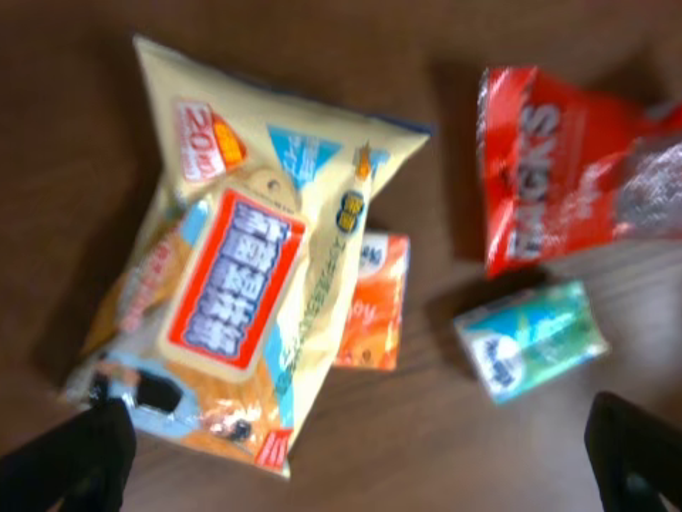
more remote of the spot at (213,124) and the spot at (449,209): The spot at (449,209)
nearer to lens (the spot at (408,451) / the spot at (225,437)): The spot at (225,437)
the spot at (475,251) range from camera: 11.0 inches
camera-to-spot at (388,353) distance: 9.9 inches
